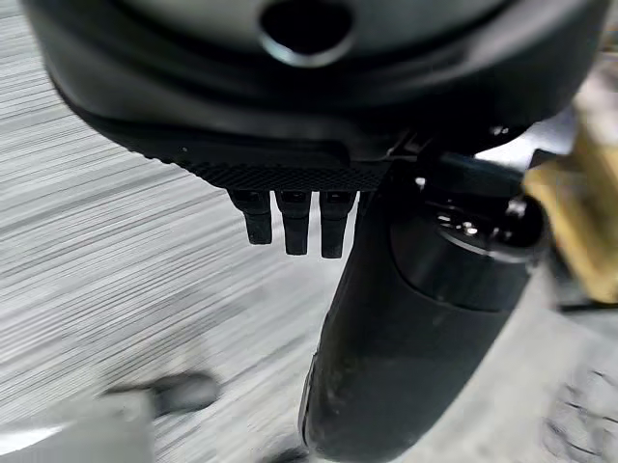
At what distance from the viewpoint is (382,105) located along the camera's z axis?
49mm

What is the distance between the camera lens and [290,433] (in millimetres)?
548

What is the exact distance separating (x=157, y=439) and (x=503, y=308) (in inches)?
24.19

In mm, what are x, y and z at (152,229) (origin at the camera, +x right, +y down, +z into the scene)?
(-330, -27, 565)

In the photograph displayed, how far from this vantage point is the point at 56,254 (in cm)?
51.1

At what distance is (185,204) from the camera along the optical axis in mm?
596

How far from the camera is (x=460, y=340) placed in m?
0.065

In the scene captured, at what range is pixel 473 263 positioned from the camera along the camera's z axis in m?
0.055

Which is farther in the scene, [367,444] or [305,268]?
[305,268]

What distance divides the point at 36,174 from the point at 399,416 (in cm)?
73.1

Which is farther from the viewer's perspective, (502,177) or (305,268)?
(305,268)

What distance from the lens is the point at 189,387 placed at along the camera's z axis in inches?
20.27

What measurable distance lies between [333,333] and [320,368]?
1.7 centimetres

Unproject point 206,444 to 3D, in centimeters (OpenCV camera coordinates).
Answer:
(-20.2, 34.9, 50.7)

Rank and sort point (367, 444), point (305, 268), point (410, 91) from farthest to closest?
point (305, 268) → point (367, 444) → point (410, 91)

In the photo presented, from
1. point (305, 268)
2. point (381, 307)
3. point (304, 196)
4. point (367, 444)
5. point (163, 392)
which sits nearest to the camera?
point (381, 307)

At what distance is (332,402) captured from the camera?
8.7 cm

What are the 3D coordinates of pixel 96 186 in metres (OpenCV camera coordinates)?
(-0.431, -0.108, 0.556)

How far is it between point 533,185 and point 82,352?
1.138 meters

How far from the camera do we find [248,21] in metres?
0.040

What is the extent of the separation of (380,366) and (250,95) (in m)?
0.067

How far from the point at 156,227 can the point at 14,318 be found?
0.257 metres
